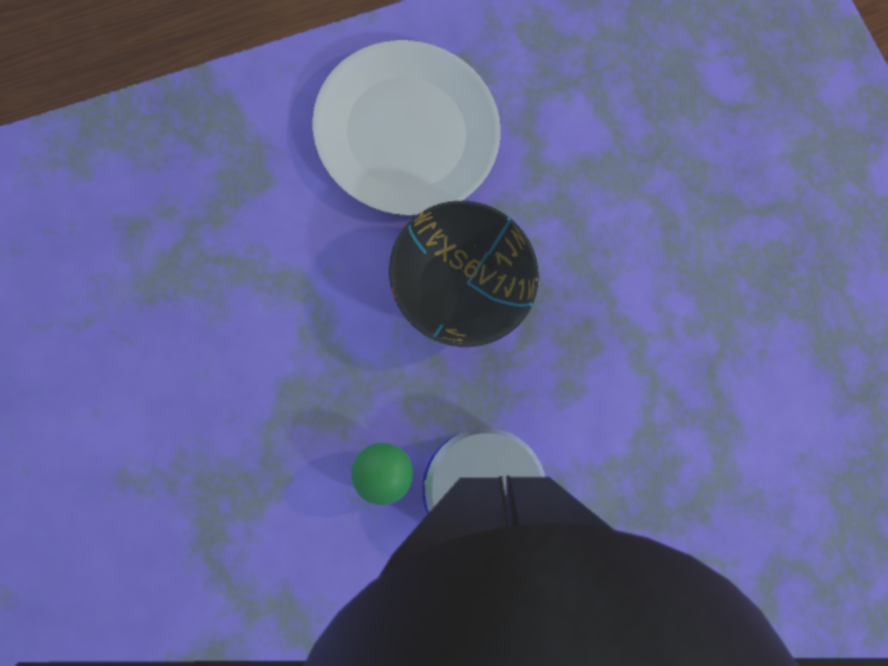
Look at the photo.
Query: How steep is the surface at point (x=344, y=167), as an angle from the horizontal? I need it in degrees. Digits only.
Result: 24
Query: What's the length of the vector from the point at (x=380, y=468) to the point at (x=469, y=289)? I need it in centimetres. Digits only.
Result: 15.5
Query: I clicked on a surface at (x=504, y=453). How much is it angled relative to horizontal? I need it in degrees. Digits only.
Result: 0
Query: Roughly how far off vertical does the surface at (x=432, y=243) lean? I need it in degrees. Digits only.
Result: 41
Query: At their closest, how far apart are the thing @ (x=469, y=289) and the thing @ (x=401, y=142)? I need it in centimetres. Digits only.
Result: 1.4
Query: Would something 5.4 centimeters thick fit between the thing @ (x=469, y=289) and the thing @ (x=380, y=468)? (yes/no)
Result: Yes.
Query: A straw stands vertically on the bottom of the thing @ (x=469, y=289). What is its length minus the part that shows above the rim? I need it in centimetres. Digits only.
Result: 3.9
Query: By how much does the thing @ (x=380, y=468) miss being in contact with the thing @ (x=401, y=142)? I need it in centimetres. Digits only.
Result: 17.1
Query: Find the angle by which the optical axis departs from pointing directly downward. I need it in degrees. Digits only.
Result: 13
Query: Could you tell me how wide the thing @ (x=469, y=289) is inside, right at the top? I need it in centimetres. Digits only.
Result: 10.3
